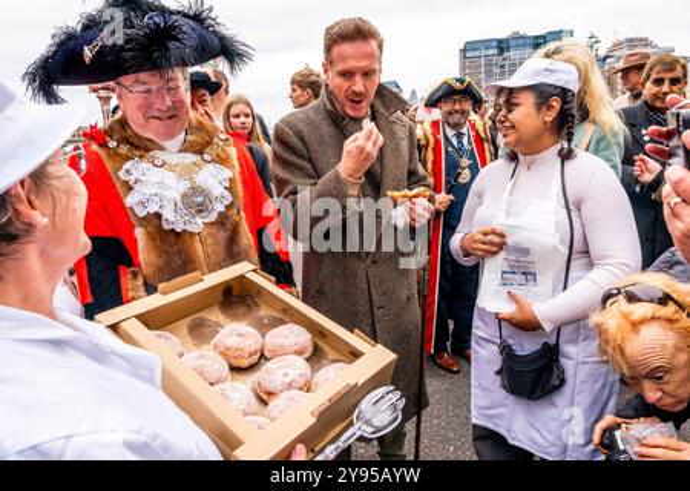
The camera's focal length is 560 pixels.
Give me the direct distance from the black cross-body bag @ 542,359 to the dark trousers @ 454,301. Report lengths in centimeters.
152.3
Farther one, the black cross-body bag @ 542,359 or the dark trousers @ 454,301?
dark trousers
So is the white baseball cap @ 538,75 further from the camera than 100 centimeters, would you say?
Yep
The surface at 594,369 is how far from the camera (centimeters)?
147.9
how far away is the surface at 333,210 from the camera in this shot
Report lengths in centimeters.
159.2
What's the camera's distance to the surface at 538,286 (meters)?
1.494
